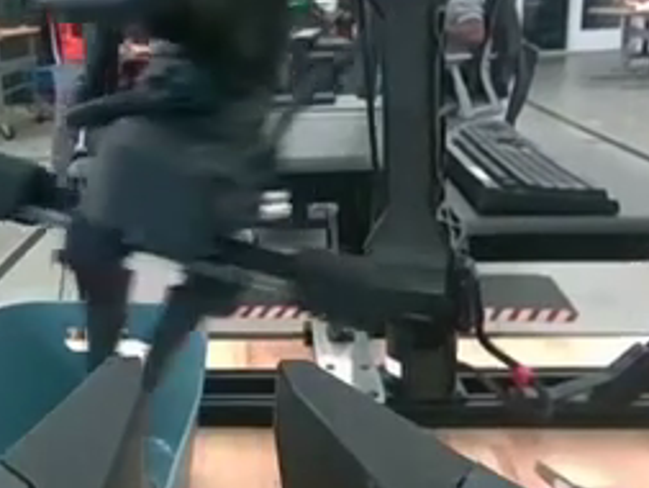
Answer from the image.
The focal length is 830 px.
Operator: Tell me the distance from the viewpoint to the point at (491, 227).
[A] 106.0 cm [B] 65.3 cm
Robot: [A]
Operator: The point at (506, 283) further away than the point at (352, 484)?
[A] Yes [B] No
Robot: [A]
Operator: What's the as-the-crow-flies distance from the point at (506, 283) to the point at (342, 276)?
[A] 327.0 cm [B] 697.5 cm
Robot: [A]
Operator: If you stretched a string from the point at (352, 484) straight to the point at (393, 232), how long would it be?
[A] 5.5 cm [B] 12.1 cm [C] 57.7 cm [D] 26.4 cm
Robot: [C]
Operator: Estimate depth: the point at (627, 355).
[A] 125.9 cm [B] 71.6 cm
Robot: [B]
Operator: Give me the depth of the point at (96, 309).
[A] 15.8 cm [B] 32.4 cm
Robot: [B]
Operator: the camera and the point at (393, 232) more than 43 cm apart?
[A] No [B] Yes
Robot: [B]
